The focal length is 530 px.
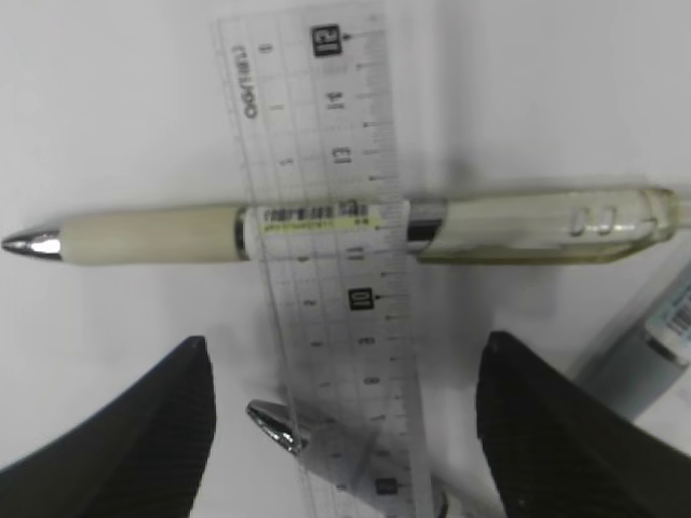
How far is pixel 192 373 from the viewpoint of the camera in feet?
0.335

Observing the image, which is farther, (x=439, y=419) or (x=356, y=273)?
(x=439, y=419)

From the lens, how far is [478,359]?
4.94 inches

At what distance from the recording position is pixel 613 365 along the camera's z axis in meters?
0.118

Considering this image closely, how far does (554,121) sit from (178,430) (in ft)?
0.298

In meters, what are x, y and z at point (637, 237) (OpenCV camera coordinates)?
(0.055, 0.000, 0.102)

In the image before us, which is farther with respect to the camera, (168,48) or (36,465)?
(168,48)

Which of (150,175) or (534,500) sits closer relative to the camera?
(534,500)

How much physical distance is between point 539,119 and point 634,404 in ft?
0.212

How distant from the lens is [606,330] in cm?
11.9

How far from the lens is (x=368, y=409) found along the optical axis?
0.387ft

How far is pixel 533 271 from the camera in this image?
0.116 metres

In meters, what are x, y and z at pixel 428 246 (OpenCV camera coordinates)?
(0.016, 0.002, 0.106)

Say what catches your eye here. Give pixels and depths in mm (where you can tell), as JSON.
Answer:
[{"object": "clear ruler", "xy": [325, 248]}, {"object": "cream pen", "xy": [152, 233], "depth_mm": 109}]

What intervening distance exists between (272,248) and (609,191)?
67mm

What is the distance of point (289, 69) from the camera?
92mm

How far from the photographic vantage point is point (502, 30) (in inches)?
3.84
